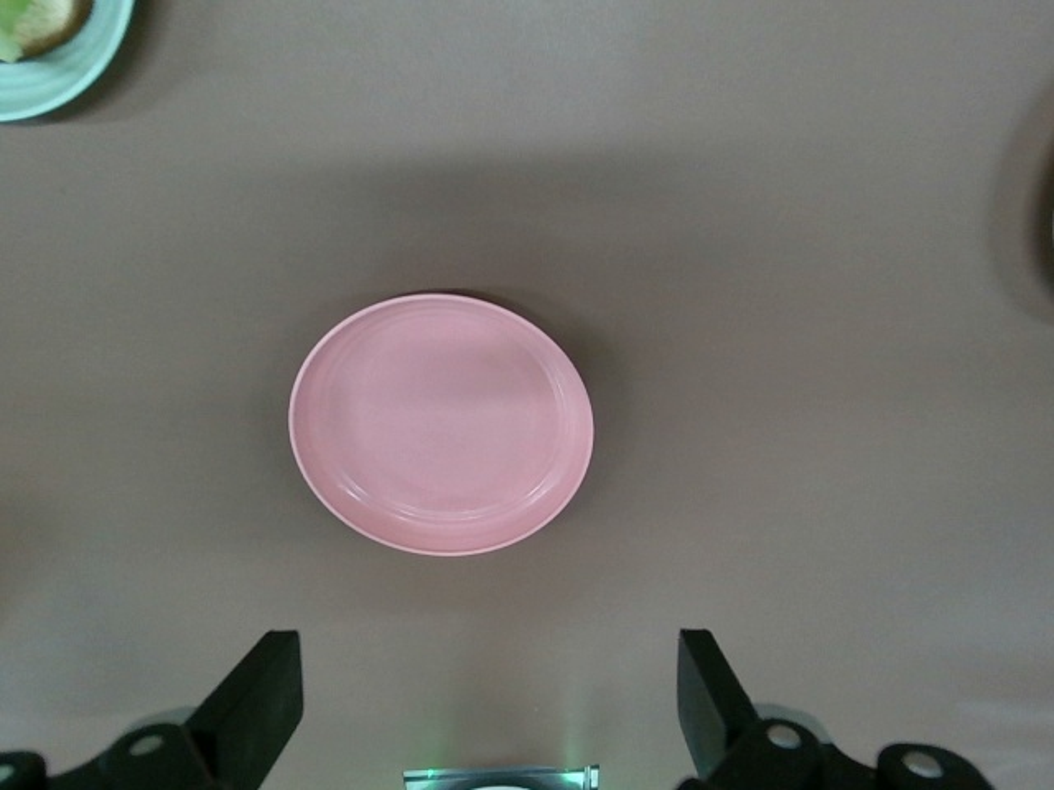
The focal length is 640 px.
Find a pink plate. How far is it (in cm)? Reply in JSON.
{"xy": [440, 415], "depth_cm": 43.8}
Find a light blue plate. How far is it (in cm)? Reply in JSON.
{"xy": [41, 83], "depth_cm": 32.6}
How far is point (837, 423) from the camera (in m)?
0.45
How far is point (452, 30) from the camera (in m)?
0.33
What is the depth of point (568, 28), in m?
0.33
